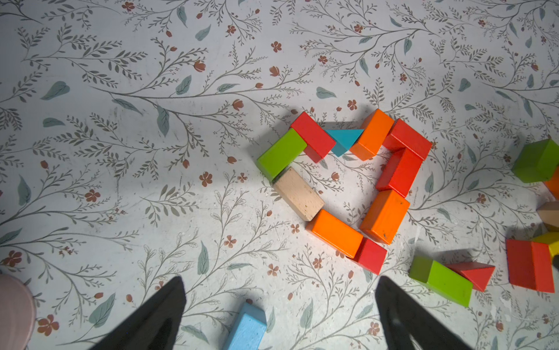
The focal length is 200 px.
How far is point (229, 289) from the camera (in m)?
0.231
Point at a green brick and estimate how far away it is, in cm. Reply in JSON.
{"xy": [431, 274], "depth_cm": 23.9}
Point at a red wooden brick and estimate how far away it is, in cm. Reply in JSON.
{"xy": [321, 143], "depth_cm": 25.0}
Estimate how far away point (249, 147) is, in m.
0.264
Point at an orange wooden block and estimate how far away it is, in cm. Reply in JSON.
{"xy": [327, 227], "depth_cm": 23.1}
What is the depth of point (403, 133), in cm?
26.9
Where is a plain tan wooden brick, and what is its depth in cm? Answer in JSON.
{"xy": [292, 187], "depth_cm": 23.4}
